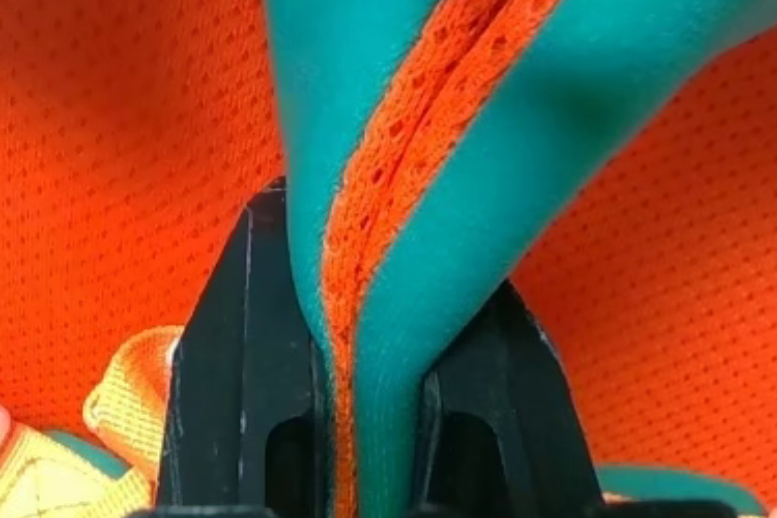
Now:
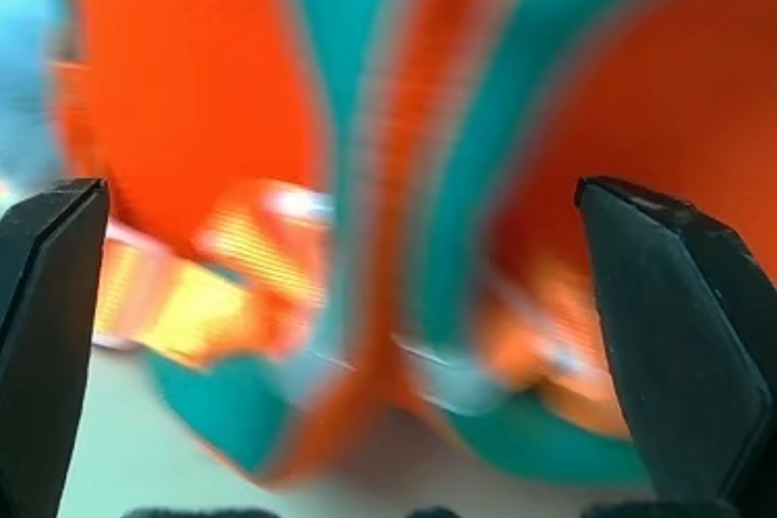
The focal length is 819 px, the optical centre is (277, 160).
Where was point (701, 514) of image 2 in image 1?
on the gripper
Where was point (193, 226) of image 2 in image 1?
[76, 380]
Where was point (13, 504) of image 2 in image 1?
on the gripper
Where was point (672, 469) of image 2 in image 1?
on the gripper
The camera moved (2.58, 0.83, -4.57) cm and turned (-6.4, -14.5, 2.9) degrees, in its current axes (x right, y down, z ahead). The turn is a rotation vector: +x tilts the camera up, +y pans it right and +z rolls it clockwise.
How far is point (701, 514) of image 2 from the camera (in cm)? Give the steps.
In image 1: it moves with the camera, so can't triangulate
Depth by eye ≈ 6.3 cm
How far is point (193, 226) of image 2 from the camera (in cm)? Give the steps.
In image 1: (76, 380)
Lens distortion: small
Without the rotation = (76, 380) rotated by (6.4, 14.5, -2.9) degrees = (298, 284)
Parallax in x = 298 − 193 = 105 px
Pixels from centre = 298 − 277 = 21 px
Depth = (focal length × move right − pixels from centre × move ahead) / parallax = (819 × 2.58 − 21 × (-4.57)) / 105 = (2113.02 − (-95.97)) / 105 = 2208.99 / 105 = 21.0 cm
